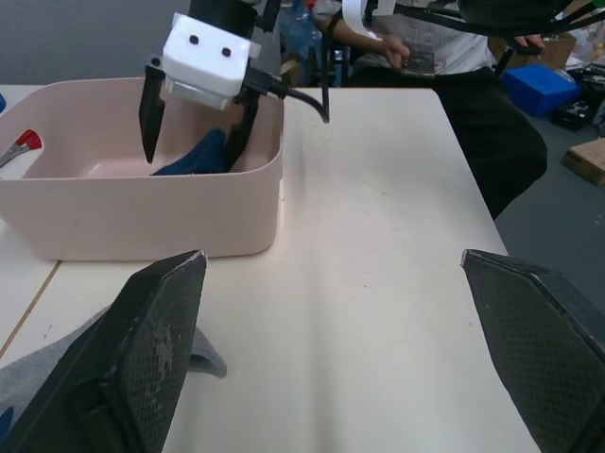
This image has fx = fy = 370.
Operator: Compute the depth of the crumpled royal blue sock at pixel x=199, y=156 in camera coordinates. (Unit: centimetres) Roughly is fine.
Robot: The depth is 34 centimetres.
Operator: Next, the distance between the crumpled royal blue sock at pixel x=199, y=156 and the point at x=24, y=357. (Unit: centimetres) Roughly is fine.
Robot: Somewhere around 20 centimetres.
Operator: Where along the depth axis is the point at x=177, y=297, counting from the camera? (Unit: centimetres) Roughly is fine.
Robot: 8 centimetres, roughly.
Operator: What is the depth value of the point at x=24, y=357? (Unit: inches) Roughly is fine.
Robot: Maybe 10 inches.
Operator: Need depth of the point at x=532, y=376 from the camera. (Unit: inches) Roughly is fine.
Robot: That's 3 inches.
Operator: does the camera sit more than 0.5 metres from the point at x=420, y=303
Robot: No
